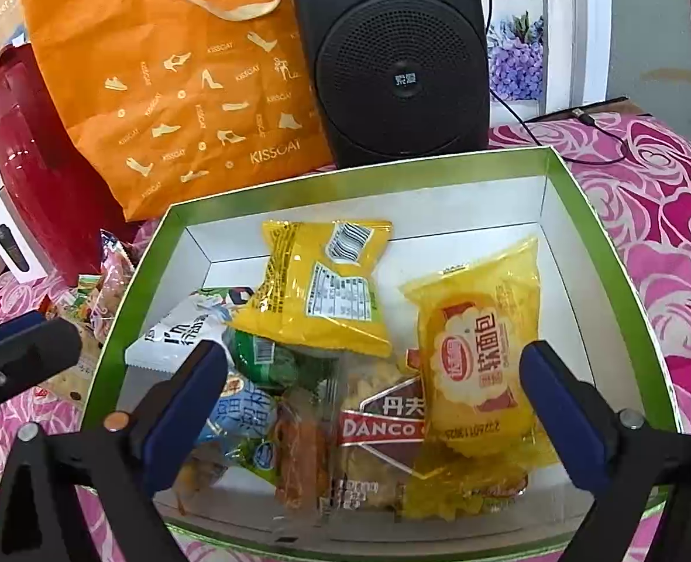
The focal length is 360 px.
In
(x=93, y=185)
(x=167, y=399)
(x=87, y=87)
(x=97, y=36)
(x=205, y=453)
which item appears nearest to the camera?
(x=167, y=399)

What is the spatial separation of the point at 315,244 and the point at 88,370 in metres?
0.198

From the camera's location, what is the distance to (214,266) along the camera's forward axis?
0.972 feet

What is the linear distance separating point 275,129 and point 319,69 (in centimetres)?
12.0

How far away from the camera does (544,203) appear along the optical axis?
8.64 inches

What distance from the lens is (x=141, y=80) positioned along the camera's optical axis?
249 millimetres

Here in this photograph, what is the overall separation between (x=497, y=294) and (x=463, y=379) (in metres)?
0.039

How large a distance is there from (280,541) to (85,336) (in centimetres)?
20.0

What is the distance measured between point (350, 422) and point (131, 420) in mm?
106

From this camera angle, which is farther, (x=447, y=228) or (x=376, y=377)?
(x=447, y=228)

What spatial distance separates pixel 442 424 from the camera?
12.1 cm

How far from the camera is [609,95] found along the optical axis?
1.014 ft

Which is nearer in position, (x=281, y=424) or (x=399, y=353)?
(x=281, y=424)

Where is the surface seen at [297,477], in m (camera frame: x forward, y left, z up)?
(0.141, 0.022, -0.087)

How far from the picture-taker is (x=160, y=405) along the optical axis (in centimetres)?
7.8

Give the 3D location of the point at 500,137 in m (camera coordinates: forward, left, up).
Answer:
(0.323, -0.158, 0.144)

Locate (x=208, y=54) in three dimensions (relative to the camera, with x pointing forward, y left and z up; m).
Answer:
(0.252, 0.124, 0.192)

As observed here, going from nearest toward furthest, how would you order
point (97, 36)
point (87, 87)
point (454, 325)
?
point (454, 325), point (97, 36), point (87, 87)

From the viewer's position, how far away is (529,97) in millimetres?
347

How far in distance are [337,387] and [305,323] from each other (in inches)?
1.46

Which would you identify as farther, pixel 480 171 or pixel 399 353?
pixel 480 171

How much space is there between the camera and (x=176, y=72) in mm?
255

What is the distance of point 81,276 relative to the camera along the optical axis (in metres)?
0.306
